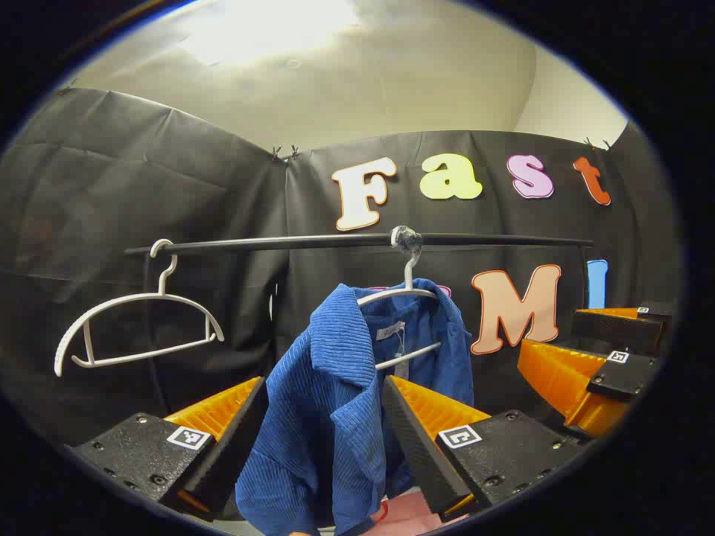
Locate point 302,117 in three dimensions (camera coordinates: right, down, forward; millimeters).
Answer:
(-312, -1087, 1202)

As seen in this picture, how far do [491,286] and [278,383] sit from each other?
26.89 inches

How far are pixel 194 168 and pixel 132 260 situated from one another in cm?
43.5

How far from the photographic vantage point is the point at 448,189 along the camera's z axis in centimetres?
80.2

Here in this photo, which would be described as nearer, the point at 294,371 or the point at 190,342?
the point at 294,371

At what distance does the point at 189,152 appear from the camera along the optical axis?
58.1 centimetres

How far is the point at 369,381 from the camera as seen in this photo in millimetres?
153

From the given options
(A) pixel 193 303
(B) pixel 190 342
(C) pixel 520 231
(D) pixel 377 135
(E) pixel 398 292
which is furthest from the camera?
(D) pixel 377 135

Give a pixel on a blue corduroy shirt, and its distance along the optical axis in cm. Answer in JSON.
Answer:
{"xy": [334, 402], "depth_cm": 15.8}

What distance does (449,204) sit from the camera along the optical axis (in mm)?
791

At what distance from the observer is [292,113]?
1.19 meters

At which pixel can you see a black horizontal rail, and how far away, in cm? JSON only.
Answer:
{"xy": [296, 243], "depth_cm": 28.4}

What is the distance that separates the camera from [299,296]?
2.960 ft

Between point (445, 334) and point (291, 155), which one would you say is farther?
point (291, 155)

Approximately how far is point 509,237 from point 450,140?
798 millimetres

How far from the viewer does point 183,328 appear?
50.3 centimetres

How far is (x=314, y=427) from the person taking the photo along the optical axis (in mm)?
148

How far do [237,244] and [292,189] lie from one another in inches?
37.16

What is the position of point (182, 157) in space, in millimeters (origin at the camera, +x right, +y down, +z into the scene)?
(-565, -432, 554)

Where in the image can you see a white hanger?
(404, 291)
